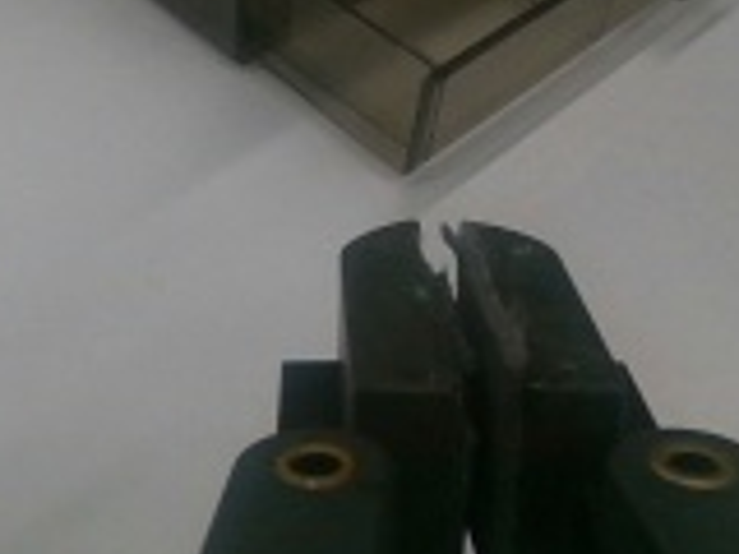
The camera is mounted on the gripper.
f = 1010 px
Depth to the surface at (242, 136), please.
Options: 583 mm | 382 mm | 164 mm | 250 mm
250 mm
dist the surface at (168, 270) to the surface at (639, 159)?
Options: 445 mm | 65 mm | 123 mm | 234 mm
123 mm
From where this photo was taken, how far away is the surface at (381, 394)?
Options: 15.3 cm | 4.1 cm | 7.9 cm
7.9 cm
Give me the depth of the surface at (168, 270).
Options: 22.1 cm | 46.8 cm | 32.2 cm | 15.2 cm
22.1 cm
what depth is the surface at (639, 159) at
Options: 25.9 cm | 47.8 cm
25.9 cm
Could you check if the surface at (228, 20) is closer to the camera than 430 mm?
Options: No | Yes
Yes
